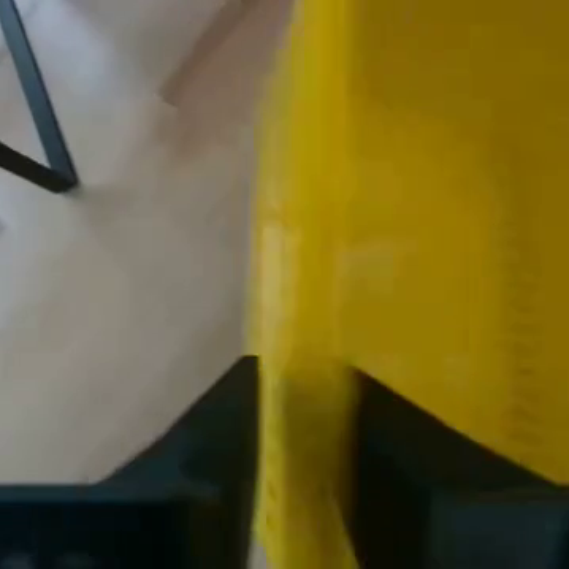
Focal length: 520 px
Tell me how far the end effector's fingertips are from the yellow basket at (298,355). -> 25mm in a straight line.
